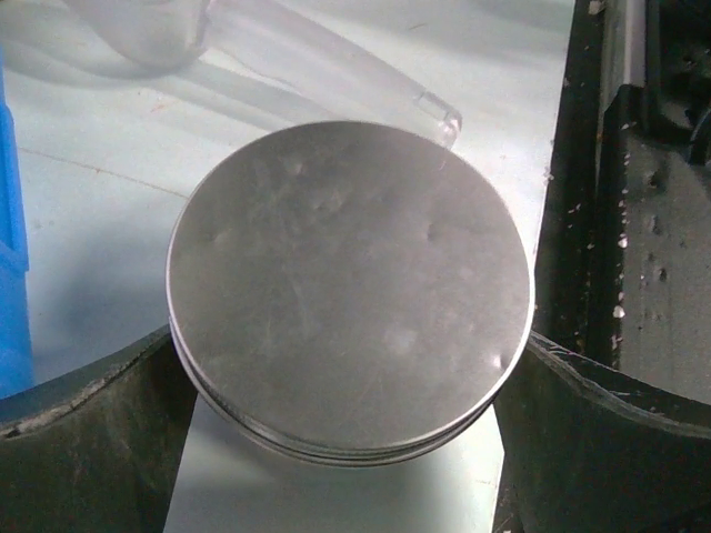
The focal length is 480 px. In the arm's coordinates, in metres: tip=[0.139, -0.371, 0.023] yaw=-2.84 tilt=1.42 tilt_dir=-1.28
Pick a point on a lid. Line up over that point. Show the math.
Lid: pixel (349, 287)
Spot straight below the gripper: (340, 324)
Error right in the picture ≈ -0.001 m
Error up in the picture ≈ -0.013 m, after correcting for the viewing angle (in raw pixels, the point is above the landing spot)
Picture right, in the arm's axes = (cos(yaw), sin(yaw)) = (cos(-2.84), sin(-2.84)) = (-0.955, -0.297)
Picture up, in the arm's axes = (-sin(yaw), cos(yaw)) = (0.297, -0.955)
Move = error right × picture right + error up × picture up = -0.001 × (-0.955, -0.297) + (-0.013) × (0.297, -0.955) = (-0.003, 0.013) m
Target = tip + move = (0.139, -0.371) + (-0.003, 0.013) = (0.136, -0.358) m
Length of the move = √((-0.003)² + 0.013²) = 0.013 m
Lined up before the move (within 0.02 m)? 0.013 < 0.02, so yes
